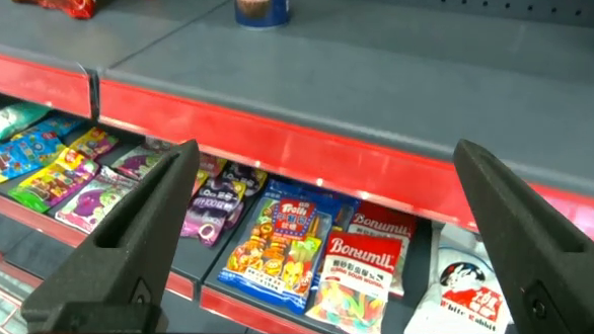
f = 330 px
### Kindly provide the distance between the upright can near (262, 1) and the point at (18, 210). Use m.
0.736 m.

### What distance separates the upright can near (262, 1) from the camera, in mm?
354 mm.

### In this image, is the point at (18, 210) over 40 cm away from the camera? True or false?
True.

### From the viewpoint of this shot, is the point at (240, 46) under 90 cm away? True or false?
True.

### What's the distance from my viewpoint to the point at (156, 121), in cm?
28.7 cm.

